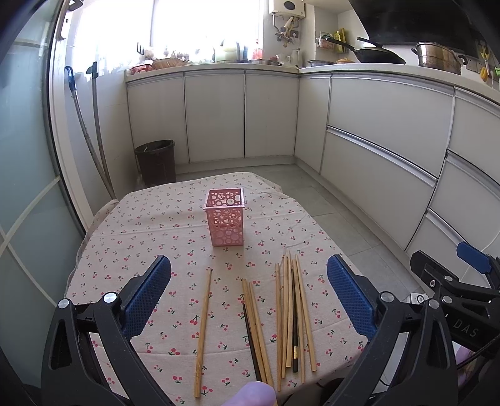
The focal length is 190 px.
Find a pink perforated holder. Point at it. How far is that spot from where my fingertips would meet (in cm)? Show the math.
Where the fingertips would meet: at (249, 254), depth ≈ 13.1 cm
Pink perforated holder: at (216, 207), depth ≈ 35.0 cm
Forward = object depth − fingertip depth = 35.0 − 13.1 = 21.9 cm
Right of the fingertips ≈ -6.2 cm
Down from the fingertips ≈ -2.8 cm
Total distance = √(forward² + right² + down²) = √(21.9² + (-6.2)² + (-2.8)²) = 22.9 cm
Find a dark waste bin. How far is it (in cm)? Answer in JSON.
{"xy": [155, 157], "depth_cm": 95.9}
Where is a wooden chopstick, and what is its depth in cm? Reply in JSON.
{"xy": [200, 347], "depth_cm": 21.6}
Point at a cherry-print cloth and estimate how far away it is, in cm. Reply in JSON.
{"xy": [164, 220], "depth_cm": 47.2}
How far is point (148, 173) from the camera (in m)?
1.01
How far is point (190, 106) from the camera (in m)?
1.11
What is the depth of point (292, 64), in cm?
136.6
